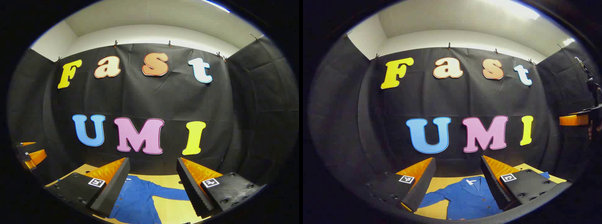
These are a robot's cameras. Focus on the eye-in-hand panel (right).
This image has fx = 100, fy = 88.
[request] How far is the spot at (414, 84) from me, looking through this camera?
[reply] 691 mm
[request] Range to the yellow table at (444, 182)?
[reply] 577 mm
[request] How far away does the spot at (465, 51) sit from the point where this was shot?
[reply] 716 mm
